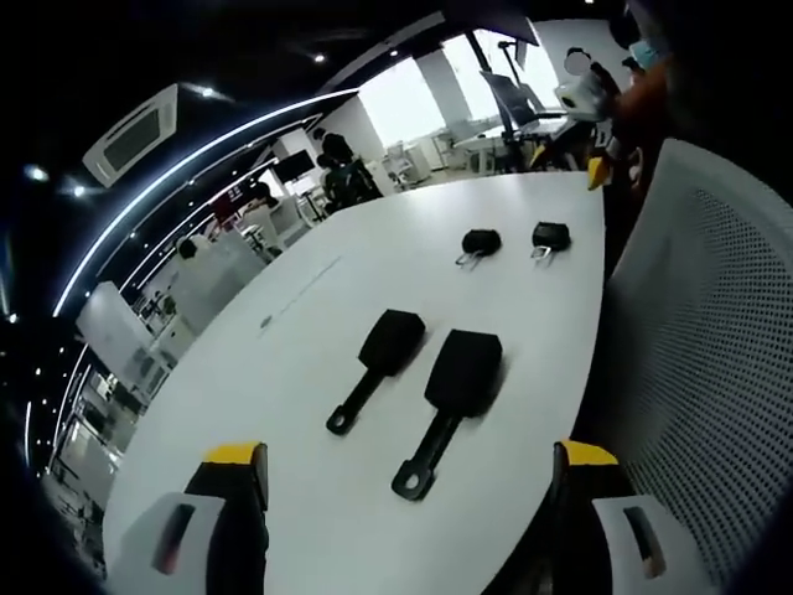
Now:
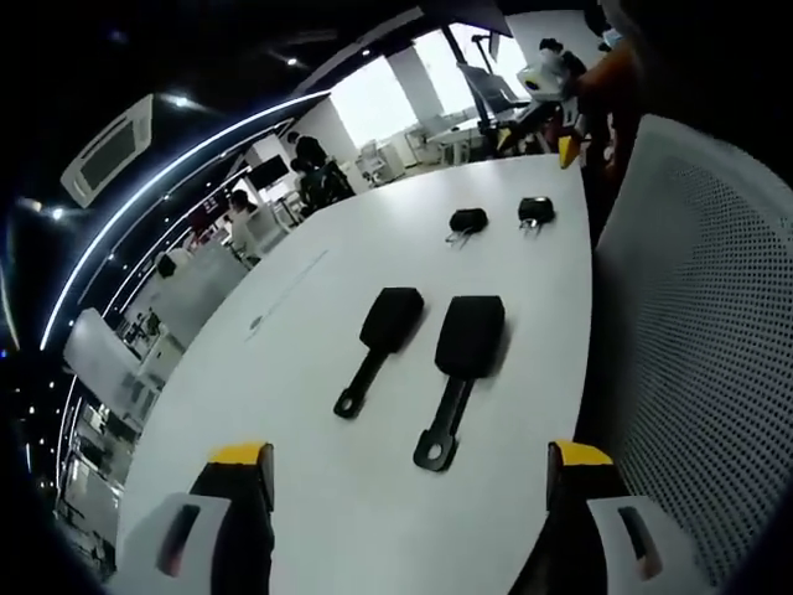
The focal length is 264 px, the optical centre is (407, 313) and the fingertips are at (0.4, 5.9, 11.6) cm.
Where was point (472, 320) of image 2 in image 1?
[466, 359]
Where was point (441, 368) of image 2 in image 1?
[431, 401]
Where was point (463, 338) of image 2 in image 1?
[455, 375]
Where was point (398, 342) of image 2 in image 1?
[395, 366]
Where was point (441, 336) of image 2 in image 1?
[433, 371]
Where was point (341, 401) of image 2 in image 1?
[334, 416]
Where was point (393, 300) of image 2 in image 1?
[393, 325]
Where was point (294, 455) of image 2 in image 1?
[286, 461]
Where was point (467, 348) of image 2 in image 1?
[458, 384]
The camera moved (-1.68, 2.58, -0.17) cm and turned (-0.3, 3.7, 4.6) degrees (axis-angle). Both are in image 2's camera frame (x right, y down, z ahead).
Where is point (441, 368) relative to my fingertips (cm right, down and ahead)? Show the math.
Same point in image 1: (431, 401)
Lens distortion: small
Without the rotation = (431, 401) rotated by (0.3, -3.7, -4.6) degrees = (421, 398)
Shift in y = 398 - 368 = 30 px
Pixels from centre = 398 - 313 = 85 px
Depth = (focal length * move down - pixels from centre * move ahead) / shift = (264 * 2.58 - 85 * (-0.17)) / 30 = (681.12 - (-14.45)) / 30 = 695.57 / 30 = 23.2 cm
Right of the camera = (x - centre x) * depth / focal length = (441 - 407) * 23.2 / 264 = 3.0 cm
Down from the camera = (y - centre y) * depth / focal length = (368 - 313) * 23.2 / 264 = 4.8 cm
Offset = (right, down, depth) - fingertips = (3.0, 4.8, 23.2) - (0.4, 5.9, 11.6) = (2.6, -1.1, 11.6) cm
Between the fingers? no
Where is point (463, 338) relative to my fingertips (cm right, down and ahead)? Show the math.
Same point in image 1: (455, 375)
Lens distortion: small
Without the rotation = (455, 375) rotated by (0.3, -3.7, -4.6) degrees = (442, 370)
Shift in y = 370 - 338 = 32 px
Pixels from centre = 370 - 313 = 57 px
Depth = (focal length * move down - pixels from centre * move ahead) / shift = (264 * 2.58 - 57 * (-0.17)) / 32 = (681.12 - (-9.69)) / 32 = 690.81 / 32 = 21.6 cm
Right of the camera = (x - centre x) * depth / focal length = (463 - 407) * 21.6 / 264 = 4.6 cm
Down from the camera = (y - centre y) * depth / focal length = (338 - 313) * 21.6 / 264 = 2.0 cm
Offset = (right, down, depth) - fingertips = (4.6, 2.0, 21.6) - (0.4, 5.9, 11.6) = (4.2, -3.9, 10.0) cm
Between the fingers? no
